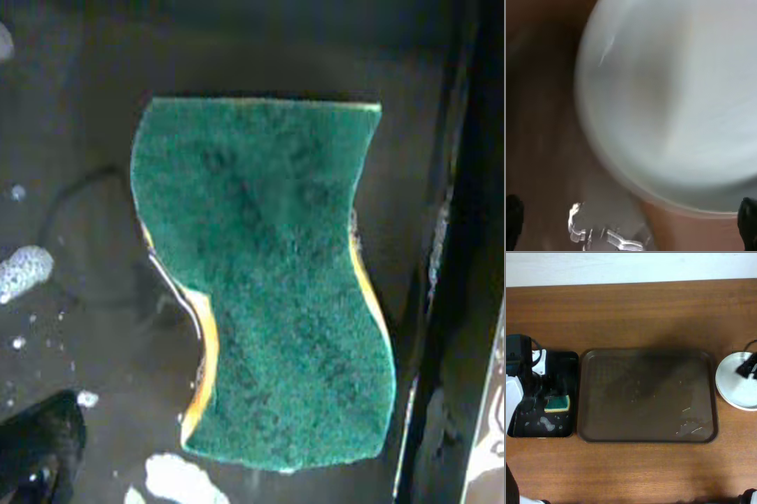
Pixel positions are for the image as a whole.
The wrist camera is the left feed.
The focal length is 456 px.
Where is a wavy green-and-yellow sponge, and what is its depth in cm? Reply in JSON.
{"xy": [267, 280], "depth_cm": 13.4}
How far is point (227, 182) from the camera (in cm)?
12.7
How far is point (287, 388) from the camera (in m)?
0.141
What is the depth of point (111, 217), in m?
0.152
